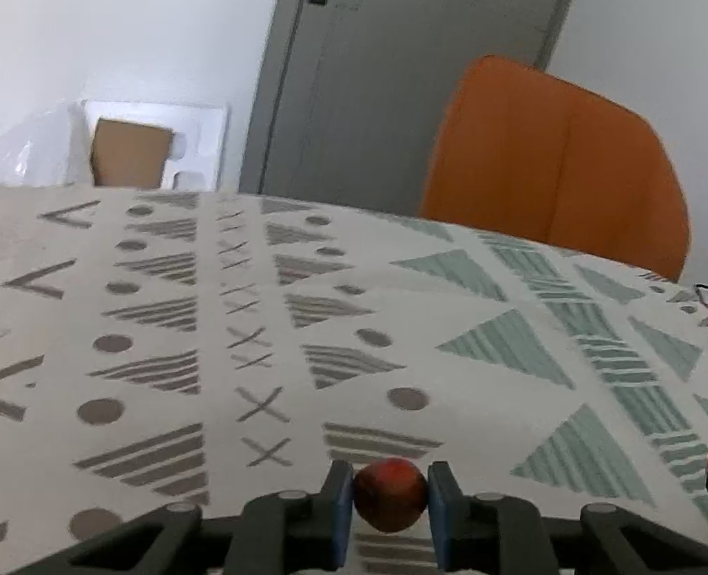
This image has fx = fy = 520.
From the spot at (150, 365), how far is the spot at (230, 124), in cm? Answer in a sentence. From the spot at (150, 365) to the spot at (230, 124) it is 142 centimeters.
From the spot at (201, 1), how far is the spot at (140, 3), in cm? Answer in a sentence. From the spot at (201, 1) to the spot at (140, 3) it is 18 centimeters.
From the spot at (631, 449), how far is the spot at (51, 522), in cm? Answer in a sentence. From the spot at (631, 449) to the spot at (51, 522) it is 26 centimeters.
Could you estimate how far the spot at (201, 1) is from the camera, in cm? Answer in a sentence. From the lens, the spot at (201, 1) is about 127 centimeters away.
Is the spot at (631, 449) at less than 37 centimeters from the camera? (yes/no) Yes.
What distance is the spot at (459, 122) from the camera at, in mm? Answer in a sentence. Measured from the camera, the spot at (459, 122) is 592 millimeters away.
